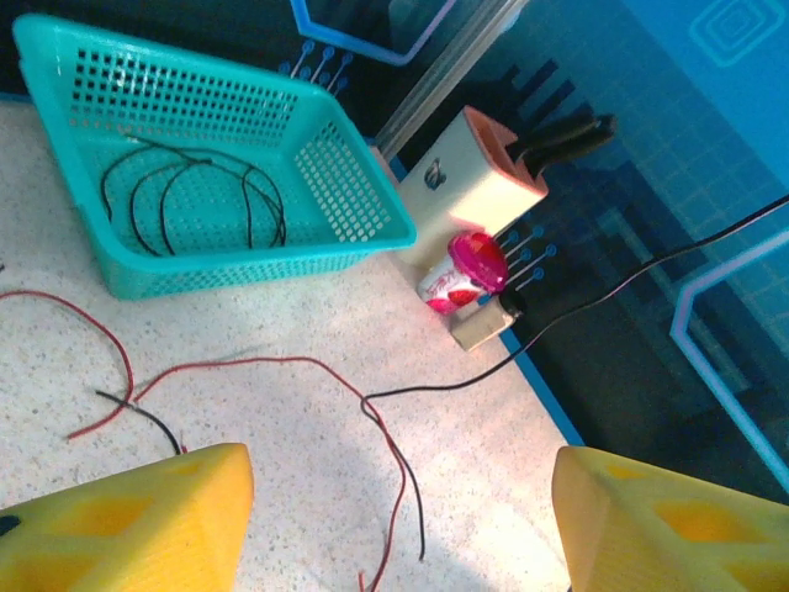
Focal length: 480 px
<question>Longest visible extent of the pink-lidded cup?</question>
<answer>13 centimeters</answer>
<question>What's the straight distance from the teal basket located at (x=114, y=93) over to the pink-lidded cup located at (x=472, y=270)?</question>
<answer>44 centimeters</answer>
